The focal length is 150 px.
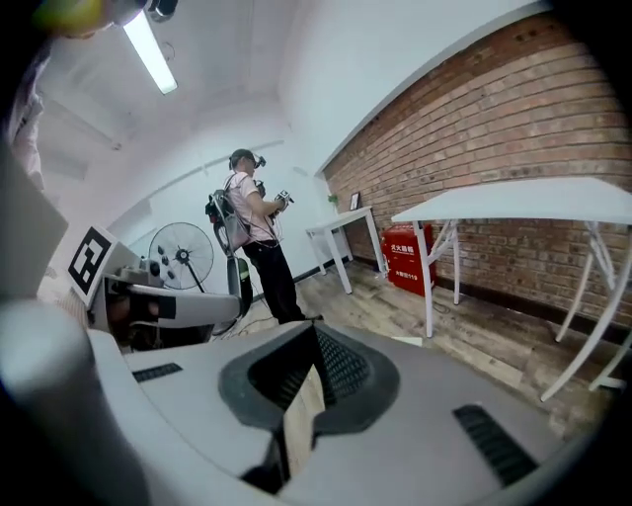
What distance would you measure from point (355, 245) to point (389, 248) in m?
0.91

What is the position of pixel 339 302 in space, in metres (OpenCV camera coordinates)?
(0.210, 0.529, 1.402)

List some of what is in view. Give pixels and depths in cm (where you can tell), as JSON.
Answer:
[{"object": "standing fan", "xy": [183, 254], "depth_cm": 132.7}, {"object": "large desk", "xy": [523, 203]}, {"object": "red box", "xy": [407, 256], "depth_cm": 102.5}, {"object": "person", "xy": [254, 228], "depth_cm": 94.9}]

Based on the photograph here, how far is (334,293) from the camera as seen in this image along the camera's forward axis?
161.0cm

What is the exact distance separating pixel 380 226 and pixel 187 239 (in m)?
2.22

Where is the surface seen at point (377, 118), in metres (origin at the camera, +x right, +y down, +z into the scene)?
(0.468, -1.030, 0.882)

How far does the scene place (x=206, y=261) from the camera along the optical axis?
5.233 ft

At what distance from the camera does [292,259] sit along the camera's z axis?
7.186 feet

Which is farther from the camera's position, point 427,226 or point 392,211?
point 392,211

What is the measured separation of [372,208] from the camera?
1.45 m

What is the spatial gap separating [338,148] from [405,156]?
28.76 inches

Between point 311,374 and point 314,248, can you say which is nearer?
point 311,374

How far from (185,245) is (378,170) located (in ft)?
7.32

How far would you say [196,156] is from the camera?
155.5cm

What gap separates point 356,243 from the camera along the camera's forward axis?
6.715 ft

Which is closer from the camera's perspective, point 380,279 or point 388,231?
point 388,231

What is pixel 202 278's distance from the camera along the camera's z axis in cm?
155.1

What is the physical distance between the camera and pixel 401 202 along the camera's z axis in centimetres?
109.5
